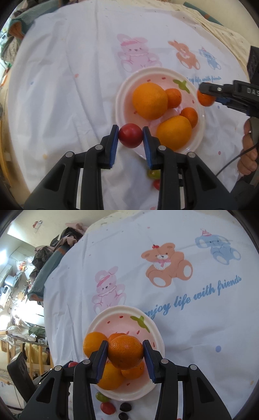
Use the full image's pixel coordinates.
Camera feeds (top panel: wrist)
- What's the as-the-crow-flies distance from pixel (97, 126) to the red plum seen at (131, 135)? (Unit: inches) No need to be exact.
- 3 inches
- Between the red plum seen at (131, 135) and pixel (115, 51), what's closest to the camera?
- the red plum seen at (131, 135)
- What's the distance from my viewpoint to pixel (97, 142)? (Unit: inches) No need to be exact.
- 6 inches
